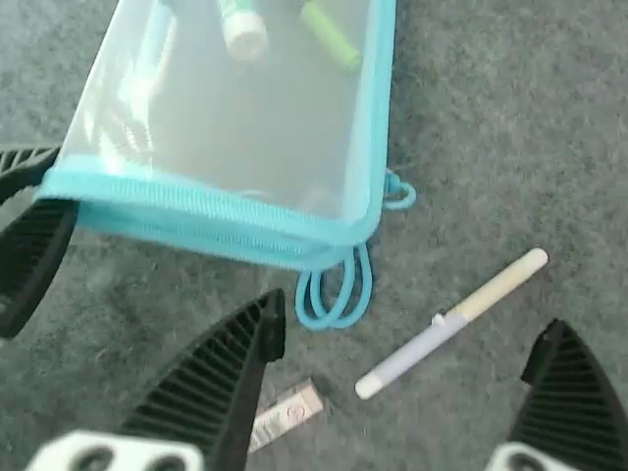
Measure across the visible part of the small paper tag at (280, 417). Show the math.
Physical size ≈ 1.8 cm
Opposite edges: (273, 405), (288, 430)
Apparent size = √((288 - 273)² + (430 - 405)²) = 29 px
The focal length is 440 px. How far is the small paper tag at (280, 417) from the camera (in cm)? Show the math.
Distance = focal length × physical size / apparent size = 440 × 1.8 / 29 = 27.3 cm
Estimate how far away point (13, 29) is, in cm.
24.3
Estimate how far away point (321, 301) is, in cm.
26.5
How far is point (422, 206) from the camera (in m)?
0.266
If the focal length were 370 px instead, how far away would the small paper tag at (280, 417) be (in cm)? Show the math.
Distance = focal length × physical size / apparent size = 370 × 1.8 / 29 = 23.0 cm
